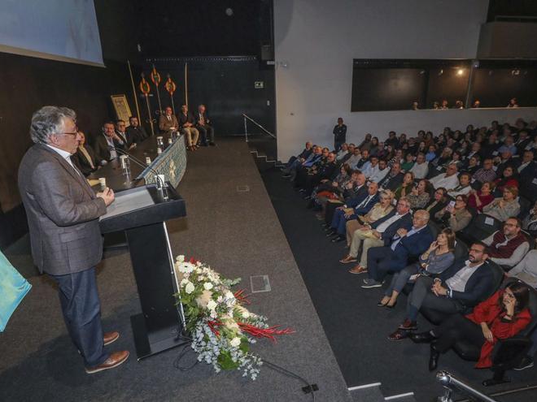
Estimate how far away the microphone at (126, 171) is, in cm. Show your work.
Opposite edges: (111, 173), (152, 173)
Physical span across the view ≈ 25.5 cm
Span in the image = 152 - 111 = 41 px
Focal length ≈ 340 px
Depth = focal length * physical span / span in the image = 340 * 25.5 / 41 = 211.5 cm
